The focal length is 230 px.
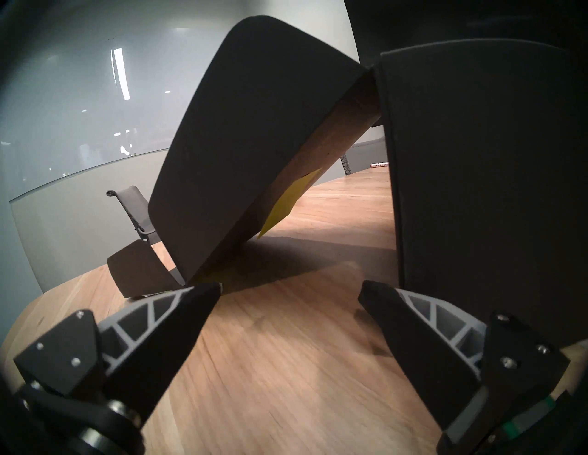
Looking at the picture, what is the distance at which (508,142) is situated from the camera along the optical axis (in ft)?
0.20

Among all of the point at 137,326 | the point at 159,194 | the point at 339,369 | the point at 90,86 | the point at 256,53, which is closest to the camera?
the point at 137,326

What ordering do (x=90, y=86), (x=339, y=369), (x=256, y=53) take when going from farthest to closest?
(x=90, y=86) → (x=339, y=369) → (x=256, y=53)

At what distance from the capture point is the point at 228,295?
232 millimetres

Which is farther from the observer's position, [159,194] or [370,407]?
[159,194]

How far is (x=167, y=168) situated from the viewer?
144 mm

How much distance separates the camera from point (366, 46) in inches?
46.29

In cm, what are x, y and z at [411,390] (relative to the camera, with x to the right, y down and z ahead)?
(6.2, 8.6, 10.1)

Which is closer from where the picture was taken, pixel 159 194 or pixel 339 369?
pixel 339 369

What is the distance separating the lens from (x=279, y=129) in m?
0.11

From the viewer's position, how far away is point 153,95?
6.087ft

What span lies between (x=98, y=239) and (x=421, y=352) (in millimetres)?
2496

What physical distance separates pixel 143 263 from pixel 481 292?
0.871 ft

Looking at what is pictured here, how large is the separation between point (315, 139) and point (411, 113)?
5.4 centimetres

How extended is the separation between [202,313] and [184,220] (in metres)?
0.10

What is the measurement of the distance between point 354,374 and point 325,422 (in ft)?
0.11

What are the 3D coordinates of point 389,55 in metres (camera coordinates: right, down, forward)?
(0.033, -0.059, 0.069)

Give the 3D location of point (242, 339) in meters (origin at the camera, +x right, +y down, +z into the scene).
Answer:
(-0.040, 0.089, 0.167)

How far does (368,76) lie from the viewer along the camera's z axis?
9.0 cm

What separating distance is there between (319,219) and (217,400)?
0.34 metres

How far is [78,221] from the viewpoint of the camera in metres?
1.67

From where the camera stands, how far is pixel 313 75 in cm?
9.1

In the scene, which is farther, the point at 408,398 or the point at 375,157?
the point at 375,157
